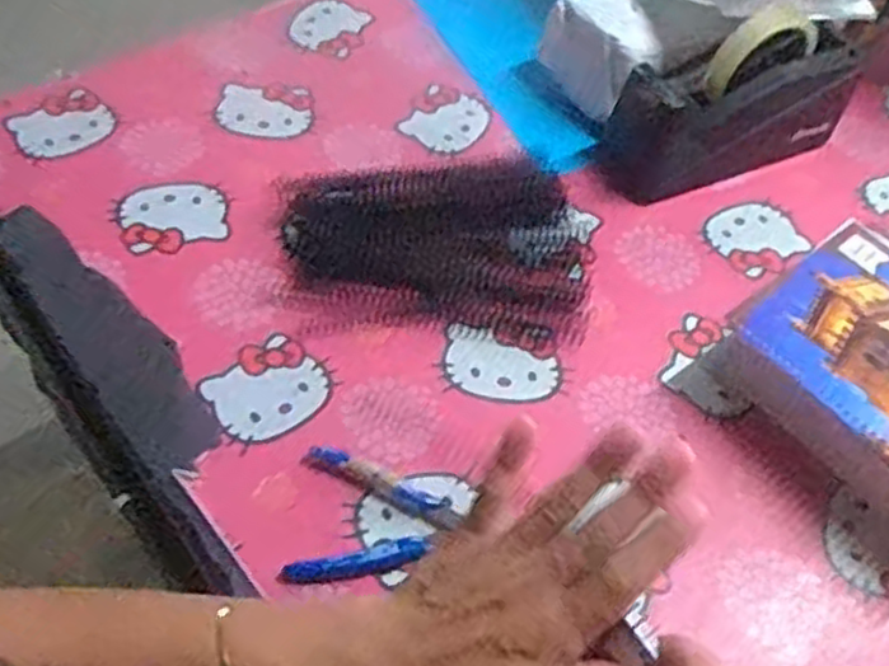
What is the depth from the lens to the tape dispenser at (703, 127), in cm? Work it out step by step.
Edges: (593, 153), (861, 66)
Physical size parallel to the image plane ≈ 22.5 cm
Size in pixels = √((861 − 593)² + (153 − 66)²) = 282 px
Focal length ≈ 900 px
Distance = focal length × physical size ÷ size in pixels = 900 × 22.5 ÷ 282 = 71.8 cm
